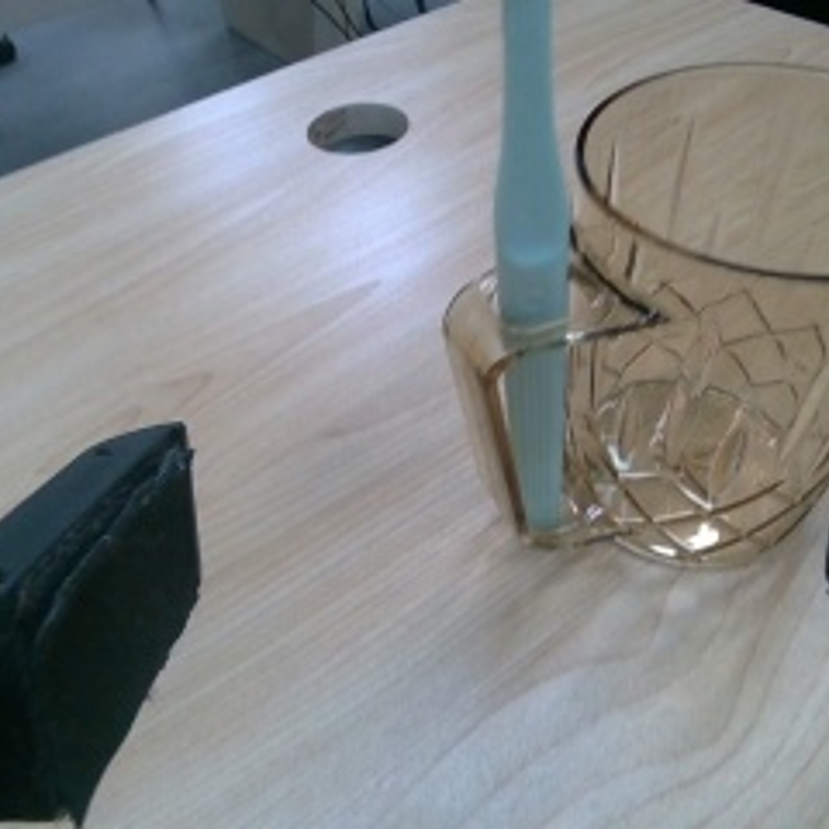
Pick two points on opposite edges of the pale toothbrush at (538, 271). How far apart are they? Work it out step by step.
Actual size ≈ 1.2 cm
Edges: (495, 271), (568, 271)
Size in the image = 568 - 495 = 73 px
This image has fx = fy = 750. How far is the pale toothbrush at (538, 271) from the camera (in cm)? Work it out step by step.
Distance = focal length · actual size / size in the image = 750 · 1.2 / 73 = 12.3 cm
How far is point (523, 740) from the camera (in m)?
0.172
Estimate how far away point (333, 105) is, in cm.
38.1
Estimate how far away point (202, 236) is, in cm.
31.2
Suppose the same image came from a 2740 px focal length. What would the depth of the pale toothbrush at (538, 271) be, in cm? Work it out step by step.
Distance = focal length · actual size / size in the image = 2740 · 1.2 / 73 = 45.0 cm
